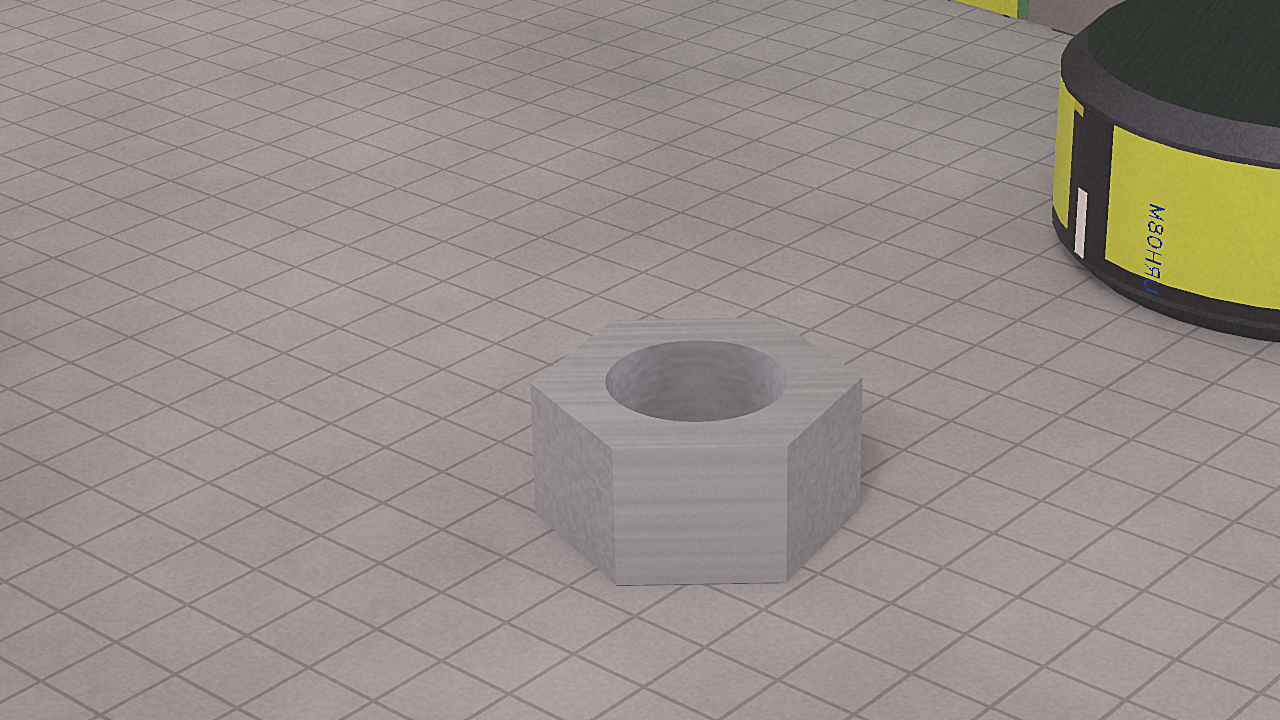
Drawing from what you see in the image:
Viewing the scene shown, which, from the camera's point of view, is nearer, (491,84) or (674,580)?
(674,580)

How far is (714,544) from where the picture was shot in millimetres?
333

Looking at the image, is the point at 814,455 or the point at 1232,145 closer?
the point at 814,455

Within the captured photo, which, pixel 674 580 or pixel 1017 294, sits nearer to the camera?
pixel 674 580

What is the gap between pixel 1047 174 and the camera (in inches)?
18.17

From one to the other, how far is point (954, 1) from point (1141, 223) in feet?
0.52

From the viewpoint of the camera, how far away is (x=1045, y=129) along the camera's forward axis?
481 millimetres

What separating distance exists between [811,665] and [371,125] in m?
0.20

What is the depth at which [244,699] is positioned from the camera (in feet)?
1.03

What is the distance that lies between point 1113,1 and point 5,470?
0.831 ft

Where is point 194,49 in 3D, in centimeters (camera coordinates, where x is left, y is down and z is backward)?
(9.2, -6.4, -53.1)

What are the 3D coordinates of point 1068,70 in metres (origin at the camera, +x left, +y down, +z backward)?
(-0.069, -0.047, -0.417)

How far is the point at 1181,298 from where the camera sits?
39.9cm

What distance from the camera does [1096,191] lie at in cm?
40.8

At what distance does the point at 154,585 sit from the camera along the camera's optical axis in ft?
1.11

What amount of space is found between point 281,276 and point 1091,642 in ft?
0.54

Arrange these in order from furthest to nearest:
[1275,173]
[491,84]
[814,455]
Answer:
[491,84], [1275,173], [814,455]

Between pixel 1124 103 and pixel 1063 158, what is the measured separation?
0.02 meters

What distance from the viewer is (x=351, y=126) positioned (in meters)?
0.49

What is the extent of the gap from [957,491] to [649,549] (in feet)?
0.16

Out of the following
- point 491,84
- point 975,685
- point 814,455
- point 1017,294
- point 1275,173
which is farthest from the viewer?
point 491,84

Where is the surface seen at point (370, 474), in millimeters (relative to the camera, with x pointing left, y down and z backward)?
(38, 16, -365)

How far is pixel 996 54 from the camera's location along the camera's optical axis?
0.52 meters
